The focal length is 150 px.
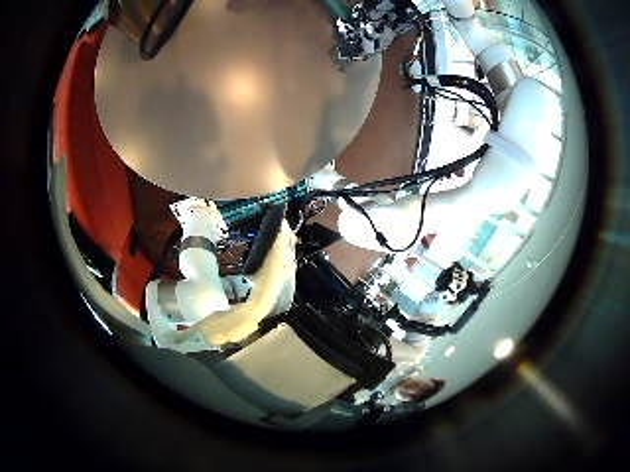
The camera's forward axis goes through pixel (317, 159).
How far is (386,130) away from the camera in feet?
6.274

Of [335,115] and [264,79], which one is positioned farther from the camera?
[335,115]

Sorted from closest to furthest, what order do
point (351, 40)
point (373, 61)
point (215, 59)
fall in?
point (215, 59) → point (351, 40) → point (373, 61)

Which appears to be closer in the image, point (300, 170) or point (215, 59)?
point (215, 59)

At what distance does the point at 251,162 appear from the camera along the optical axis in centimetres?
34.6

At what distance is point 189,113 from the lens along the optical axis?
0.783 ft

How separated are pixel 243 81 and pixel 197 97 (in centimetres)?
10.3

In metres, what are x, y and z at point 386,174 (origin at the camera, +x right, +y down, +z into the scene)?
(1.117, 0.226, 2.261)

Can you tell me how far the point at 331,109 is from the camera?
428 millimetres

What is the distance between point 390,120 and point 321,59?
6.119 ft

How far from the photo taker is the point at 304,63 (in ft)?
1.117

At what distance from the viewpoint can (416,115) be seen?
2347mm

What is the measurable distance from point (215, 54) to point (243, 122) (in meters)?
0.168

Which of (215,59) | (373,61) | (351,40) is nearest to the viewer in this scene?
(215,59)

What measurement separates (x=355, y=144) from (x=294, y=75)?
138.7 centimetres

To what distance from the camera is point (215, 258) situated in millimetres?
257

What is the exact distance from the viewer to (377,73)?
0.483m

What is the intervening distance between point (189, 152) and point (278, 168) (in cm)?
22.2

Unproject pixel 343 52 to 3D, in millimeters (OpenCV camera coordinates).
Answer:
(74, -309, 363)

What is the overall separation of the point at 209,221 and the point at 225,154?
8.44 inches

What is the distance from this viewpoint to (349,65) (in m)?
0.413

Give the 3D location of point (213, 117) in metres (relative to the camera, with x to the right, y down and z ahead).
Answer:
(-0.222, -0.092, 0.270)
